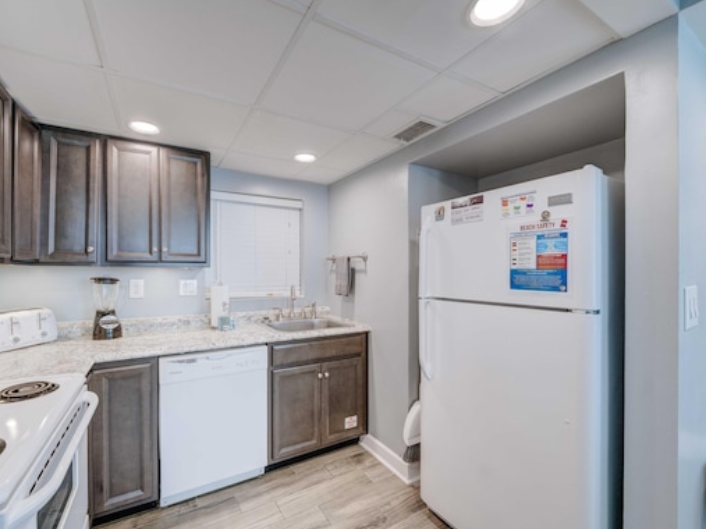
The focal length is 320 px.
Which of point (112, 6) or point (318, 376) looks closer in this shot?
point (112, 6)

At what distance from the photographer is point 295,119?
1.80 m

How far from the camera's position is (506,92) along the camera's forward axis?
1652mm

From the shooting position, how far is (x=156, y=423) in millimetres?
1710

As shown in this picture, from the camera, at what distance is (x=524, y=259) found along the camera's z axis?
1460 millimetres

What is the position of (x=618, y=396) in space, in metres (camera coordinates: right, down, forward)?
(1.07, 0.54, 1.43)

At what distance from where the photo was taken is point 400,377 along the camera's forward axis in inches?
90.7

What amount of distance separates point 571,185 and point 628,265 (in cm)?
36

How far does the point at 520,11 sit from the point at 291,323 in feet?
7.94

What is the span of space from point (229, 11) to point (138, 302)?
2.03 m

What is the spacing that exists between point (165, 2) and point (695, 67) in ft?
6.20

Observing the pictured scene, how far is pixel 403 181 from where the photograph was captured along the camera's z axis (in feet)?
7.61

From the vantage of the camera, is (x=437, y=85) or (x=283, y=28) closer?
(x=283, y=28)

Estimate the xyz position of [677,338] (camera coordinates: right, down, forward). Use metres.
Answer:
(1.09, 0.25, 1.21)

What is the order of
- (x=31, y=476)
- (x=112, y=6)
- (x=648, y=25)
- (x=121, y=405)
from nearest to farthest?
(x=31, y=476) → (x=112, y=6) → (x=648, y=25) → (x=121, y=405)

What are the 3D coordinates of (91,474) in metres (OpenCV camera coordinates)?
(-1.38, 1.10, 1.52)

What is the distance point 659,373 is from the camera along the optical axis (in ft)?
4.06

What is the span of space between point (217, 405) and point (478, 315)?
5.25ft

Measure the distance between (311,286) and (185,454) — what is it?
1.70 meters

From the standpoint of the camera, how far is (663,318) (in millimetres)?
1234

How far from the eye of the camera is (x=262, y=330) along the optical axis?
237 cm

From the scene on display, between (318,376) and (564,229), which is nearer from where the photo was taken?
(564,229)

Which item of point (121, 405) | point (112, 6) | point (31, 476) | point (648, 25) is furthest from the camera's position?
point (121, 405)
